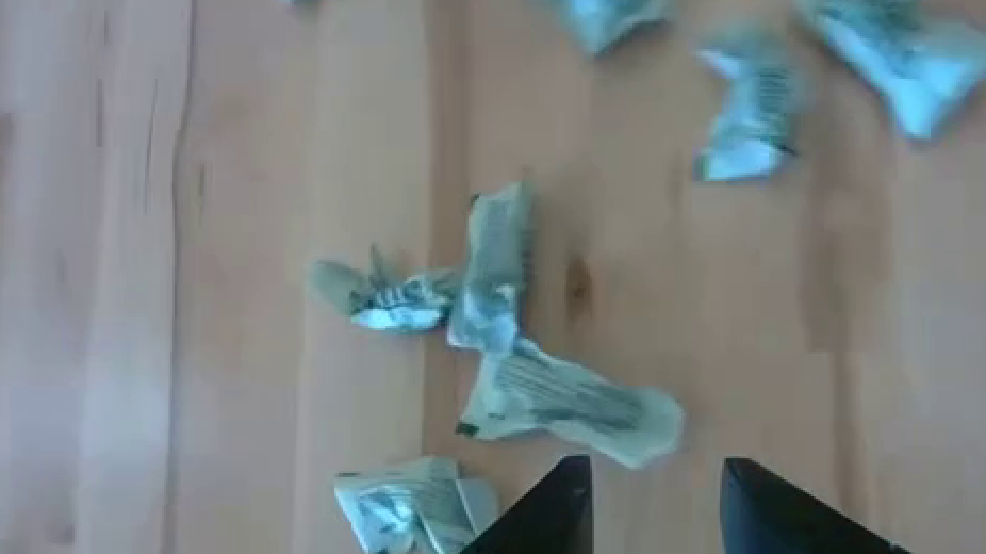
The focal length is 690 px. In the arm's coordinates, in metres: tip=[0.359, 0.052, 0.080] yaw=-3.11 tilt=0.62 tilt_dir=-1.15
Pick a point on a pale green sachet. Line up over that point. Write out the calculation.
Pale green sachet: pixel (535, 393)
Where the gripper would land: (711, 498)
Gap right in the image: about -0.045 m
Gap up in the image: about 0.027 m
Image right, in the arm's axes = (cos(yaw), sin(yaw)) = (cos(-3.11), sin(-3.11)) = (-1.000, -0.032)
Image up, in the arm's axes = (-sin(yaw), cos(yaw)) = (0.032, -1.000)
Move = gap right * image right + gap up * image up = -0.045 * (-1.000, -0.032) + 0.027 * (0.032, -1.000) = (0.046, -0.026) m
Goal = tip + move = (0.359, 0.052) + (0.046, -0.026) = (0.405, 0.026) m
Distance to move = sqrt(0.046^2 + (-0.026)^2) = 0.053 m
Lined up before moving (within 0.02 m)? 0.053 >= 0.02, so no
